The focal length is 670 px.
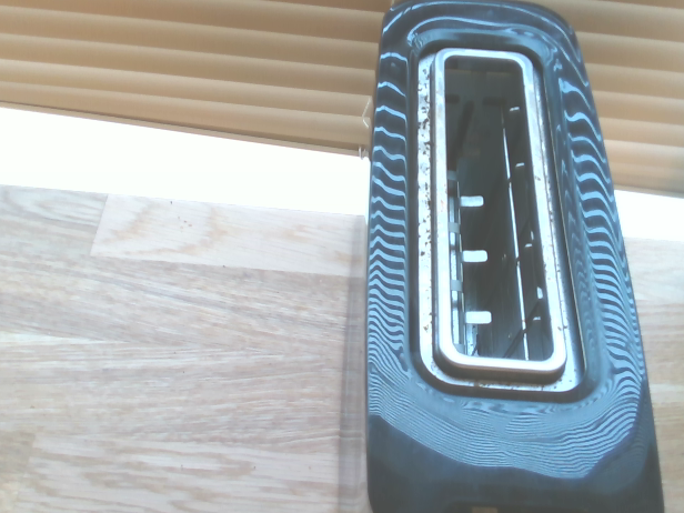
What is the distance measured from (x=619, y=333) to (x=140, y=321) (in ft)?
0.809

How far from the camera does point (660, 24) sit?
13.81 inches

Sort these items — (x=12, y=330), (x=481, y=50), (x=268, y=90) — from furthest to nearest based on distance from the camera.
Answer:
(x=268, y=90) > (x=12, y=330) > (x=481, y=50)

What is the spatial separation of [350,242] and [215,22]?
144mm

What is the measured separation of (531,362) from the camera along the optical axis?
20.1 centimetres

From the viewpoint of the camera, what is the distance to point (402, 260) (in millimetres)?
213

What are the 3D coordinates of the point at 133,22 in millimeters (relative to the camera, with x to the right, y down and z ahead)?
(-117, -132, 382)

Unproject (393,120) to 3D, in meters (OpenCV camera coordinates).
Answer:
(0.019, -0.050, 0.245)

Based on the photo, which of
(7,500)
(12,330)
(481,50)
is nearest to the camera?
(481,50)

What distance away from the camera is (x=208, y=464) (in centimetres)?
32.6

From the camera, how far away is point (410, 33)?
0.880ft

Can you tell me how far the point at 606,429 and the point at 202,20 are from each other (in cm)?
30.0

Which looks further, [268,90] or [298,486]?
[268,90]

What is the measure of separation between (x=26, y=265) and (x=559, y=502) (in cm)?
30.7

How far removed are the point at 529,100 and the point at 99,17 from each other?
25.3 cm

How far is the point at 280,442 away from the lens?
1.095 feet

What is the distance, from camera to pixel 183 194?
0.403 meters

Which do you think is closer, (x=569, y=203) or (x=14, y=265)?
(x=569, y=203)

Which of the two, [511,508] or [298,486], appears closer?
[511,508]

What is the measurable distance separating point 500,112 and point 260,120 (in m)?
0.193

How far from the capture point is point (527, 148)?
0.248m

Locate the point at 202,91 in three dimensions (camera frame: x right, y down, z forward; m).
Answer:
(-0.086, -0.102, 0.417)

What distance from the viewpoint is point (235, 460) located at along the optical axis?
1.076 ft
